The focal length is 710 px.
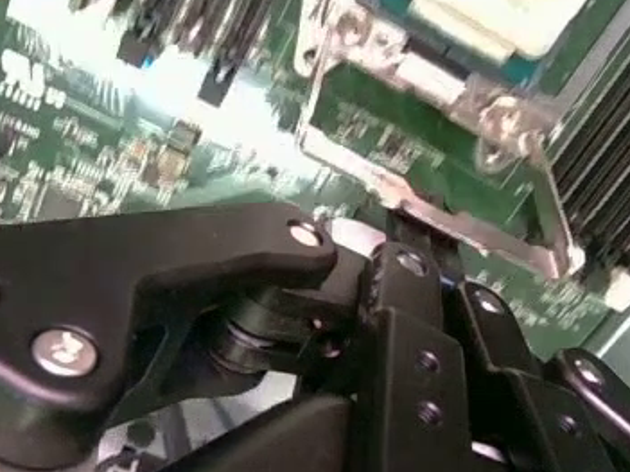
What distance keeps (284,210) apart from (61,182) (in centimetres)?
11.1

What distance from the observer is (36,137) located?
20.1 centimetres

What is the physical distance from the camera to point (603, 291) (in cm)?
20.0

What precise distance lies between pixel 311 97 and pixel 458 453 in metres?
0.129

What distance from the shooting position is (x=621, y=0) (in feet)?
0.575

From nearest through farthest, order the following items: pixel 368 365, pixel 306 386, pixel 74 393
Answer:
pixel 74 393
pixel 368 365
pixel 306 386

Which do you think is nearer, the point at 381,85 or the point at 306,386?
the point at 306,386

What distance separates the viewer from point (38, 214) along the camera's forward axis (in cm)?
21.3

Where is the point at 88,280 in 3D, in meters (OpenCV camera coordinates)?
(-0.025, 0.005, 0.082)

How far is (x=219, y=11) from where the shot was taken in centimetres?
18.0

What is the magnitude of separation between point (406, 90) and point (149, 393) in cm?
11.8

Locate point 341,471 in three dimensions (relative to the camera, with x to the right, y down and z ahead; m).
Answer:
(0.003, 0.025, 0.076)

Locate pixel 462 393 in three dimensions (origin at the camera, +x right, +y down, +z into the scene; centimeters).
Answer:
(1.9, 2.0, 8.8)

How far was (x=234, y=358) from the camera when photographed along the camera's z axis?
0.110m

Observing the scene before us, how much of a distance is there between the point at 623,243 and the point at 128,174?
14.4 cm

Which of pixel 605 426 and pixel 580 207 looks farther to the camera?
pixel 580 207

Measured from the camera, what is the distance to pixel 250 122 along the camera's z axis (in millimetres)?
196

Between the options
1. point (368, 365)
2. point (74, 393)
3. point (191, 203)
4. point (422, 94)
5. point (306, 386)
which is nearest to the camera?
point (74, 393)

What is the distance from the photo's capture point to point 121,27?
186 mm

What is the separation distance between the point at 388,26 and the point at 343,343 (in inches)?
3.67

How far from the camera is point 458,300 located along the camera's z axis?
12.6 cm

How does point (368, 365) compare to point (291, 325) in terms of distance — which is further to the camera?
point (291, 325)

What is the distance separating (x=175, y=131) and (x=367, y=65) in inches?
2.21
